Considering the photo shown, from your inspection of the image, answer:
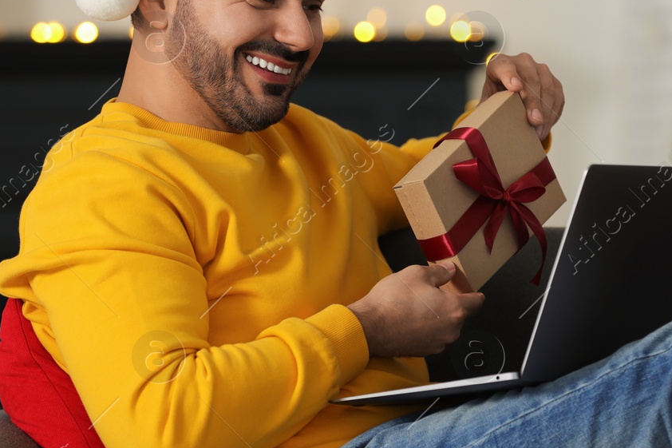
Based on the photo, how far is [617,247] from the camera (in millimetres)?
1024

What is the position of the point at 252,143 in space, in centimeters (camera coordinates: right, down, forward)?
(-10, -10, 131)

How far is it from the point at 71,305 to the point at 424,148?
678 mm

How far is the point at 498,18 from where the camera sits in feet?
7.66

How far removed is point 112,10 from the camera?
4.16 ft

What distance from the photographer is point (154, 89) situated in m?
1.24

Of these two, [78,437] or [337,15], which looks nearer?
[78,437]

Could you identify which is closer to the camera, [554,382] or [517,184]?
[554,382]

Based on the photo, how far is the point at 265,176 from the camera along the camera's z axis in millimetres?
1261

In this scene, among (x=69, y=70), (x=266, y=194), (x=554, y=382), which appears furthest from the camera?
(x=69, y=70)

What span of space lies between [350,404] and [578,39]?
4.89ft

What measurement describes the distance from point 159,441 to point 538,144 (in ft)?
2.15

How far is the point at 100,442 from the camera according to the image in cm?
105

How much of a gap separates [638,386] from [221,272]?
447 mm

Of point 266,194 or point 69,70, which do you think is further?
point 69,70

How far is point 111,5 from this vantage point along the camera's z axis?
1.26 metres

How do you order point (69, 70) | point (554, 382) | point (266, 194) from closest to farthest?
point (554, 382)
point (266, 194)
point (69, 70)

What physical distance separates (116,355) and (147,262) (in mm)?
97

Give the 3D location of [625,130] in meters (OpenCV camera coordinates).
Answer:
(0.65, -0.21, 2.36)

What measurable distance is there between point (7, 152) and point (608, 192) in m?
1.52

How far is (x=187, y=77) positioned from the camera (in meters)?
1.23

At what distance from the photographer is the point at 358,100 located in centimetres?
223

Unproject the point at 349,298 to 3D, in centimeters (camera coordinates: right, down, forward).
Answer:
(2, 9, 125)
